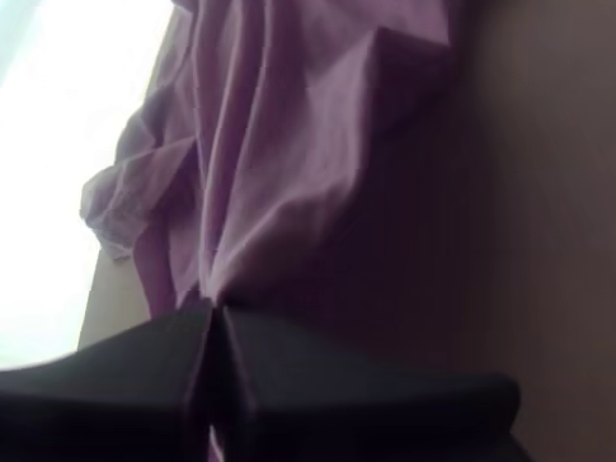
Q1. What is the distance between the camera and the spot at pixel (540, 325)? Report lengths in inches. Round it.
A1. 5 inches

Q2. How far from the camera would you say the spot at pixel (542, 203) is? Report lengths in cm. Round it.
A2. 14 centimeters

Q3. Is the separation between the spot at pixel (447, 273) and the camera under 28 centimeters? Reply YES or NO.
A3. YES

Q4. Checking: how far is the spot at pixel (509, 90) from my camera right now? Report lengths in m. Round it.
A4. 0.15 meters

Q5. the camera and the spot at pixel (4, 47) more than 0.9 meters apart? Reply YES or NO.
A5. NO

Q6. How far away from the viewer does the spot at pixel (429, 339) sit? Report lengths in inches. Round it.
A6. 6 inches

